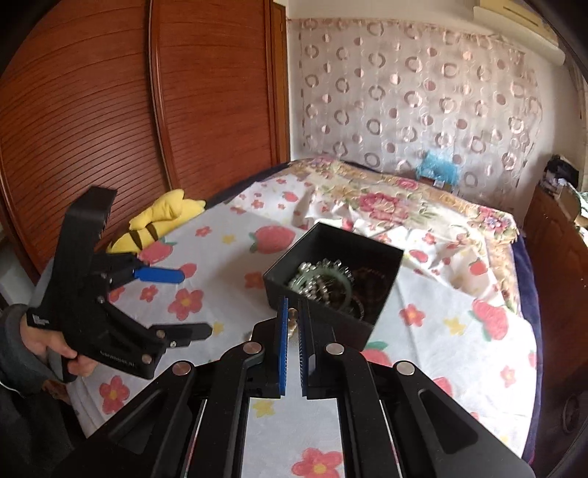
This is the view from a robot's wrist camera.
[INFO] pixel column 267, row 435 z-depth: 6.1 inches.
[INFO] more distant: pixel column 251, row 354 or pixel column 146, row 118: Pixel column 146, row 118.
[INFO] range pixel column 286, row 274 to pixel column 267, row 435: 7.5 inches.
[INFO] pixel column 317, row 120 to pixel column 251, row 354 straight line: 89.7 inches.
